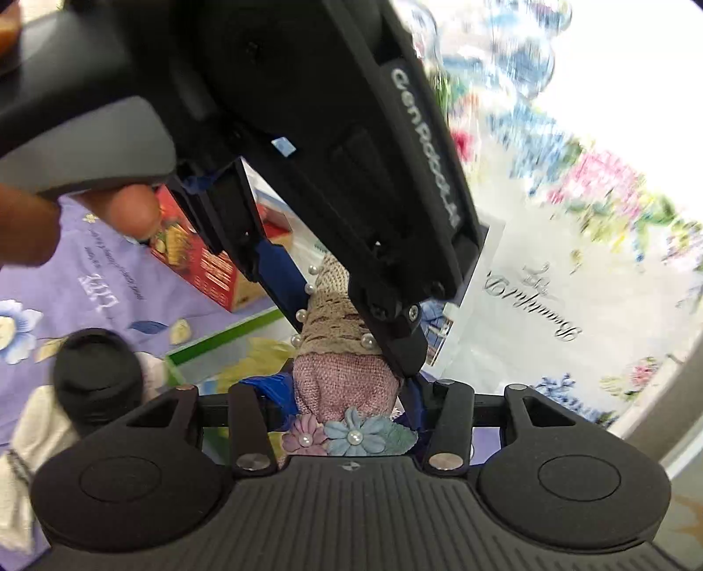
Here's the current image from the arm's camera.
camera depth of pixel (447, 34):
33.3 cm.
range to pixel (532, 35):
28.4 cm.
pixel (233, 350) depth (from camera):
37.4 cm.
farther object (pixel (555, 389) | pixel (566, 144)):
Pixel (555, 389).
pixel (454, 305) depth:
40.7 cm.
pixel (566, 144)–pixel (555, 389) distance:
31.9 cm.
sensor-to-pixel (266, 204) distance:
52.5 cm.
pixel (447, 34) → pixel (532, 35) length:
11.8 cm.
